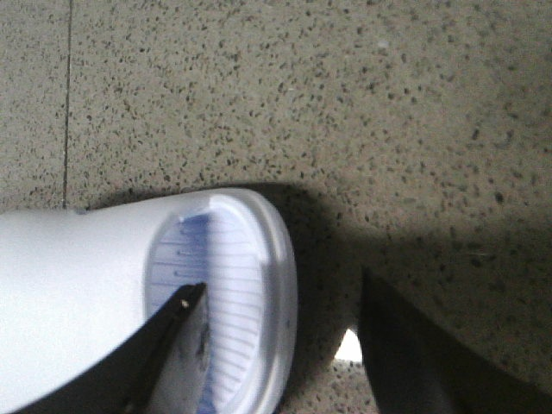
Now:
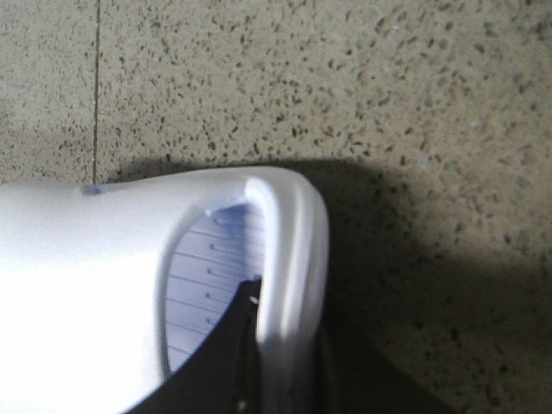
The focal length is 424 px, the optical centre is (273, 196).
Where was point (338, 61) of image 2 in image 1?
[255, 111]
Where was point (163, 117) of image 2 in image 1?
[126, 160]
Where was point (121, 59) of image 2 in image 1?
[88, 116]
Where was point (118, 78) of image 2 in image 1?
[86, 132]
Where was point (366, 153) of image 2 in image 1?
[279, 172]
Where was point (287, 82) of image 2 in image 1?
[222, 127]
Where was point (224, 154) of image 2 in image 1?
[177, 183]
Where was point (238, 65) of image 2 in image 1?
[185, 117]
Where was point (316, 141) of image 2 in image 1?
[244, 167]
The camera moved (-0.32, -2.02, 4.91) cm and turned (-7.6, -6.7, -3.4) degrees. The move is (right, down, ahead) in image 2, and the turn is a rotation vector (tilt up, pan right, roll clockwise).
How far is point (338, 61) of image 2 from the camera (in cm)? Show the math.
Match in image 1: (255, 111)
Lens distortion: small
Corrected for the turn = (255, 111) rotated by (7.6, 6.7, 3.4) degrees = (312, 51)
Parallax in x = 312 − 338 = -26 px
Pixels from centre = 312 − 273 = 39 px
Depth = (focal length × move right − pixels from centre × move ahead) ÷ parallax = (424 × (-0.32) − 39 × 4.91) ÷ (-26) = (-135.68 − 191.49) ÷ (-26) = -327.17 ÷ (-26) = 12.6 cm
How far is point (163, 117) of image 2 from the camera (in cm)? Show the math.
Match in image 1: (126, 160)
Lens distortion: small
Corrected for the turn = (126, 160) rotated by (7.6, 6.7, 3.4) degrees = (181, 97)
Parallax in y = 97 − 117 = -20 px
Pixels from centre = 97 − 196 = -99 px
Depth = (focal length × move down − pixels from centre × move ahead) ÷ parallax = (424 × (-2.02) − (-99) × 4.91) ÷ (-20) = (-856.48 − (-486.09)) ÷ (-20) = -370.39 ÷ (-20) = 18.5 cm
